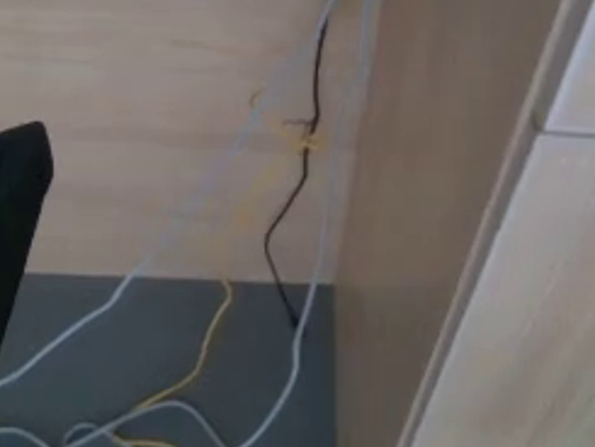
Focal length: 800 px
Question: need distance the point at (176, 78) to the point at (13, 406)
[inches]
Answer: Roughly 21.2 in

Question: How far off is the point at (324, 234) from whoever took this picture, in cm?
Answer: Roughly 123.5 cm

